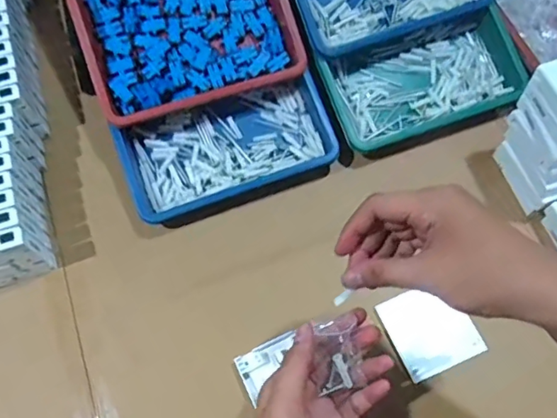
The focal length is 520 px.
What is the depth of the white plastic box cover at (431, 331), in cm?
53.5
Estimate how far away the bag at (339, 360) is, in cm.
40.5
